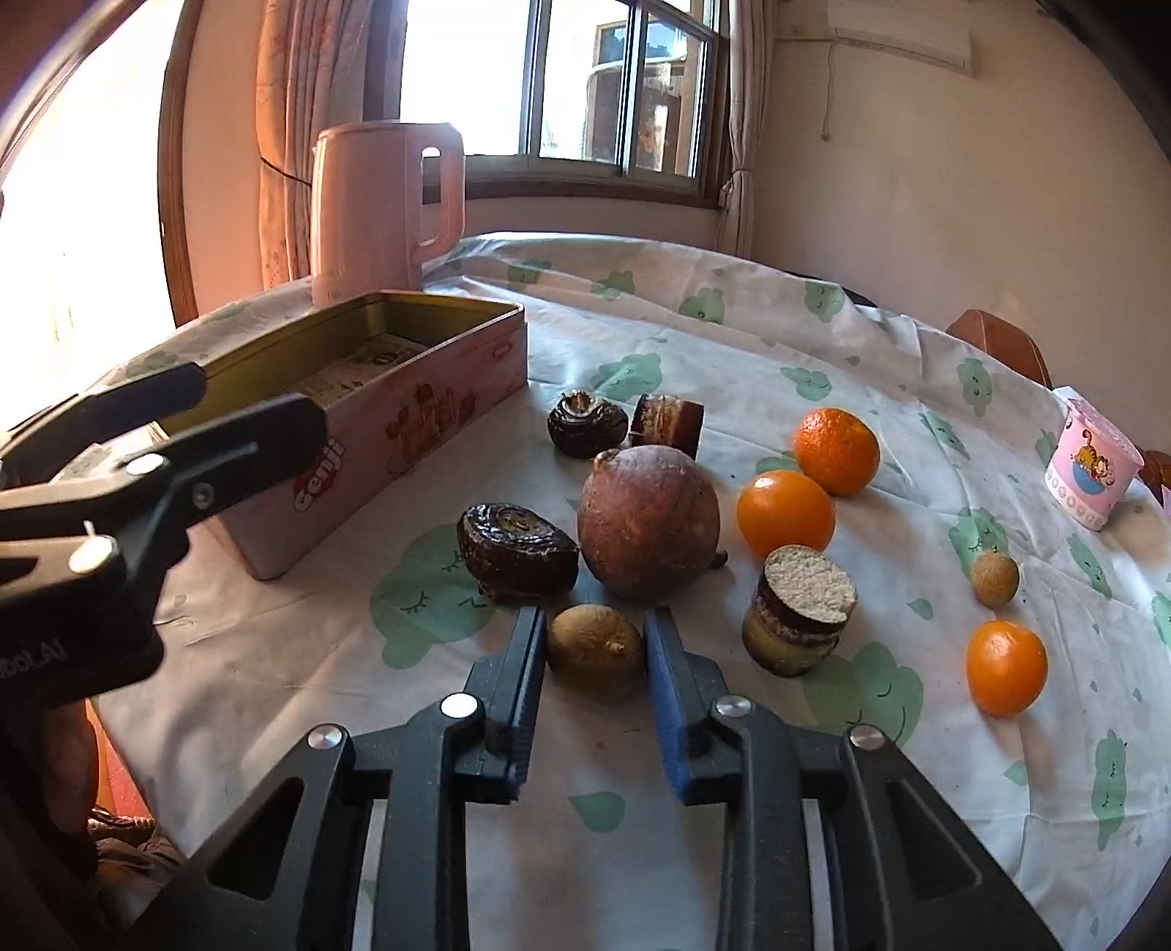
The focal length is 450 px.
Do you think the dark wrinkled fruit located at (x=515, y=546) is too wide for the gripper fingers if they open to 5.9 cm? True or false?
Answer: False.
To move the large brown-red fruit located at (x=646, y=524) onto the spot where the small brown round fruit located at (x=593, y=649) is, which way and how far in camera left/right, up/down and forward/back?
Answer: Left by 1 cm / down by 3 cm / back by 1 cm.
